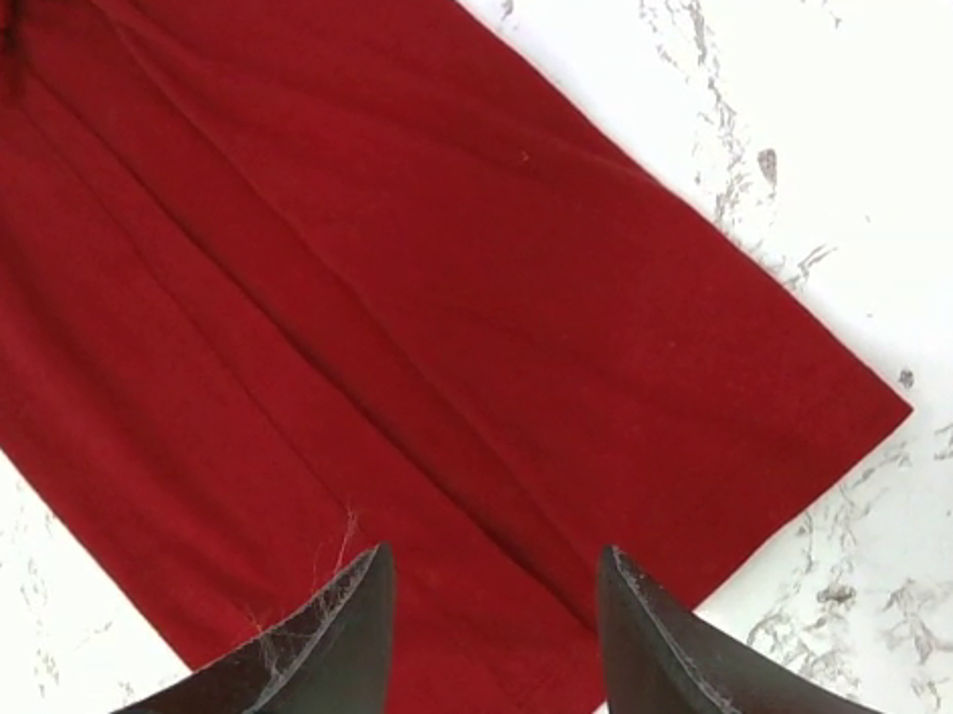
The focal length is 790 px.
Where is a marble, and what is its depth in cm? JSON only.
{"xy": [921, 144], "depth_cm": 29.3}
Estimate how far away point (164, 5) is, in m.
0.322
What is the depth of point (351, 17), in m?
0.313
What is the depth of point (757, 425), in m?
0.286
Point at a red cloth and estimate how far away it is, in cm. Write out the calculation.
Location: (288, 282)
Edge pixels: (57, 512), (521, 60)
Apparent size = √((521 − 57)² + (512 − 60)²) = 648 px
True size ≈ 25.6 cm
Depth = focal length × true size ÷ apparent size = 790 × 25.6 ÷ 648 = 31.2 cm
